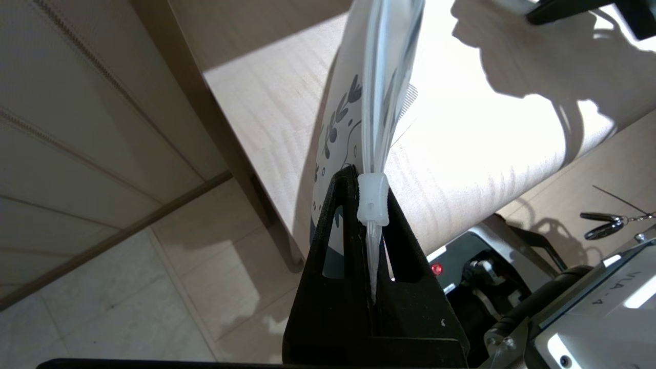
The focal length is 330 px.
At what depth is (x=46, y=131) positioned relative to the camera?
1.551 ft

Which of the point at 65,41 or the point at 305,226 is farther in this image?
the point at 65,41

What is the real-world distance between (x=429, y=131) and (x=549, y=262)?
0.74m

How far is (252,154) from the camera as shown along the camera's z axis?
24.7 centimetres

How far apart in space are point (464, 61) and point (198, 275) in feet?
2.96

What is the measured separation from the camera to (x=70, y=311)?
900mm

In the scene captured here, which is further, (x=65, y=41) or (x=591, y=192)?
(x=591, y=192)

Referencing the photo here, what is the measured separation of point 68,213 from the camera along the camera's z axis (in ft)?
2.25

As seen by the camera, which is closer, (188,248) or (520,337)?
(520,337)

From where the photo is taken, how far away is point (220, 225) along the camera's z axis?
0.99 meters

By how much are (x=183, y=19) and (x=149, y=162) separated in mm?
506

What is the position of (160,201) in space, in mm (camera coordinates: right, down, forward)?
(-450, 32, 895)

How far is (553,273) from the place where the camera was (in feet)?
2.56

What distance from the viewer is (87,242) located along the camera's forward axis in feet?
2.78

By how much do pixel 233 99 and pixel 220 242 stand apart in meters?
0.79

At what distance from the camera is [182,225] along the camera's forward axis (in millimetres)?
975

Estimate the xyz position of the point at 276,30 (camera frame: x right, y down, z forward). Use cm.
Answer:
(-4.3, -13.1, 27.5)

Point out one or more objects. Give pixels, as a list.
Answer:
- white zip slider [371, 198]
